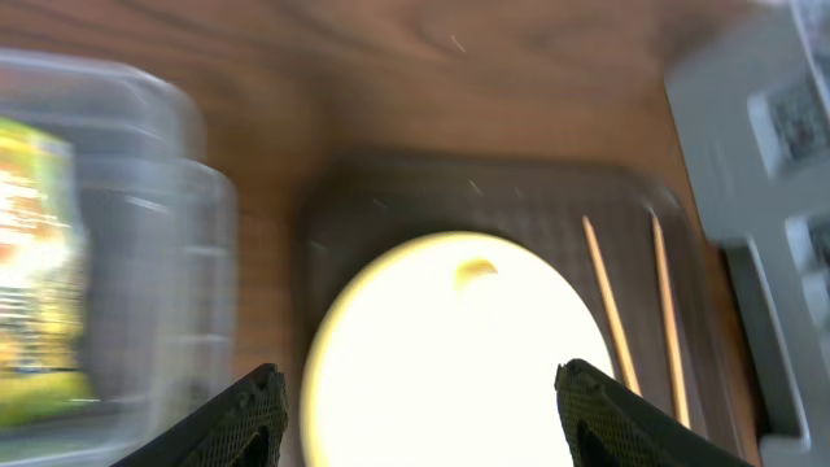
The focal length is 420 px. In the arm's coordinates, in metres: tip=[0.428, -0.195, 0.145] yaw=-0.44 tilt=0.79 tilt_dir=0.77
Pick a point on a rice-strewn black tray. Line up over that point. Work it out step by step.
Rice-strewn black tray: at (391, 199)
Going straight down, the gripper lands at: (329, 364)
Error right in the picture ~ 0.034 m
Error up in the picture ~ 0.098 m
Picture right, in the arm's axes = (cos(yaw), sin(yaw)) = (cos(-0.44), sin(-0.44)) = (0.905, -0.426)
Picture up, in the arm's axes = (-sin(yaw), cos(yaw)) = (0.426, 0.905)
Move = error right * picture right + error up * picture up = 0.034 * (0.905, -0.426) + 0.098 * (0.426, 0.905) = (0.073, 0.074) m
New position = tip + move = (0.428, -0.195) + (0.073, 0.074) = (0.501, -0.121) m
Length of the move = sqrt(0.073**2 + 0.074**2) = 0.104 m
Lined up before moving (within 0.02 m)? 0.104 >= 0.02, so no
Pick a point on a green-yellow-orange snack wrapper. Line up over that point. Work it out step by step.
Green-yellow-orange snack wrapper: at (44, 383)
Going straight down, the gripper lands at: (329, 364)
Error right in the picture ~ -0.122 m
Error up in the picture ~ -0.009 m
Picture right, in the arm's axes = (cos(yaw), sin(yaw)) = (cos(-0.44), sin(-0.44)) = (0.905, -0.426)
Picture up, in the arm's axes = (-sin(yaw), cos(yaw)) = (0.426, 0.905)
Move = error right * picture right + error up * picture up = -0.122 * (0.905, -0.426) + (-0.009) * (0.426, 0.905) = (-0.114, 0.044) m
New position = tip + move = (0.428, -0.195) + (-0.114, 0.044) = (0.314, -0.151) m
Length of the move = sqrt((-0.114)**2 + 0.044**2) = 0.122 m
Lined up before moving (within 0.02 m)? 0.122 >= 0.02, so no
